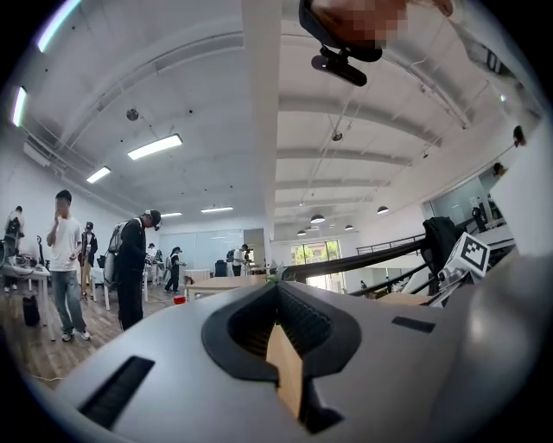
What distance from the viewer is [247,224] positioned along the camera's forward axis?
18.324 feet

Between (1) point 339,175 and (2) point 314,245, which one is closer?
(1) point 339,175

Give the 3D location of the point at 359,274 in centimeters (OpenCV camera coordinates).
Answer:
(471.4, 312.9, 624.9)

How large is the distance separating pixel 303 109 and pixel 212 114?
175.1cm

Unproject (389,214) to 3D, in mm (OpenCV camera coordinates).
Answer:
(5494, -228, 5151)

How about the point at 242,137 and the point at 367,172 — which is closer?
the point at 242,137

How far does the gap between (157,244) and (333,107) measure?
26.066 ft

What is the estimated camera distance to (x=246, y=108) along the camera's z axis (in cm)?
203.1

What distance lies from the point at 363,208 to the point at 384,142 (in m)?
4.126

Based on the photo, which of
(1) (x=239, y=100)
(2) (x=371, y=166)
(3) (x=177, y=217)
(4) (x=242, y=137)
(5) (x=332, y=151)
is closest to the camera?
(1) (x=239, y=100)

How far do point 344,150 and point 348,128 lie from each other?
4.431 ft

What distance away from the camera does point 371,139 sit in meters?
2.859

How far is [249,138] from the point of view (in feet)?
9.095

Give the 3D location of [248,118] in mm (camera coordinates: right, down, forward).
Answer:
(-550, -2045, 2240)

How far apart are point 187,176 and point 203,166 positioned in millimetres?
765

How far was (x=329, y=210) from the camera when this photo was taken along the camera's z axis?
21.018 ft

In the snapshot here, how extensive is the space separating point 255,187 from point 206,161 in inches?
79.98

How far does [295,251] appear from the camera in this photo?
6.236 m

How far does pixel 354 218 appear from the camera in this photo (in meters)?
6.668

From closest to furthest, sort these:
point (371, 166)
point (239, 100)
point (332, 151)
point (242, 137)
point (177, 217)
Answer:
1. point (239, 100)
2. point (242, 137)
3. point (332, 151)
4. point (371, 166)
5. point (177, 217)

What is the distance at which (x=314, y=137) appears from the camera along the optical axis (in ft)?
9.513

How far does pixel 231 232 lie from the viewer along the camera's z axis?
5.493m
